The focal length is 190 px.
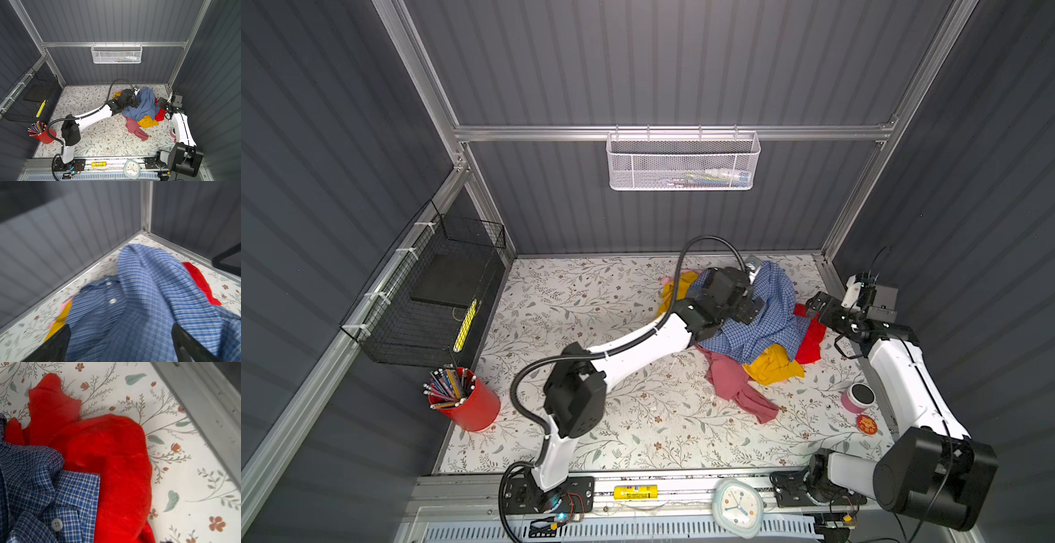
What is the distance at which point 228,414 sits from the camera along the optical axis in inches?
12.77

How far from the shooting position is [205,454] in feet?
0.916

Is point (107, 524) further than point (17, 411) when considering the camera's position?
No

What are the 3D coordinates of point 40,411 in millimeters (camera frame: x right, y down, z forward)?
(-138, -67, 298)

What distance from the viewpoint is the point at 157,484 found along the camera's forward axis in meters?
0.274

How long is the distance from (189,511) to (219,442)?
0.318 feet

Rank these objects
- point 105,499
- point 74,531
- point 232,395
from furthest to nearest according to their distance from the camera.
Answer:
point 232,395 → point 105,499 → point 74,531

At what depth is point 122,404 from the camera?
11.99 inches

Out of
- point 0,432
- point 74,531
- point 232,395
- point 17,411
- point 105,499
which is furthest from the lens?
point 232,395

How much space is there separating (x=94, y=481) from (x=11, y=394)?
0.862 feet

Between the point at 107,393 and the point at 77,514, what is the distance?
19.2cm

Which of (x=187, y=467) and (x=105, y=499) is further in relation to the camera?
(x=187, y=467)

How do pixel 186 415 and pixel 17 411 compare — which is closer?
pixel 186 415

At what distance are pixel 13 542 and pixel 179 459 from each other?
8.71 inches

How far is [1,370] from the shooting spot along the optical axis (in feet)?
1.135

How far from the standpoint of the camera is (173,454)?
282mm

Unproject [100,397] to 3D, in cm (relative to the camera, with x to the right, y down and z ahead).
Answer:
(-3.4, -8.5, 31.0)

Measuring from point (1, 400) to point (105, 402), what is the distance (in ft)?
0.706

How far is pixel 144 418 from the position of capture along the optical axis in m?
0.297

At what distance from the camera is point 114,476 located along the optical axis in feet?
0.741

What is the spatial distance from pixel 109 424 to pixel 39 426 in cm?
12.1

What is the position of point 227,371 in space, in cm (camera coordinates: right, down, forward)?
(15.4, -11.7, 33.8)

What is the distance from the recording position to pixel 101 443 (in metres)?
0.245
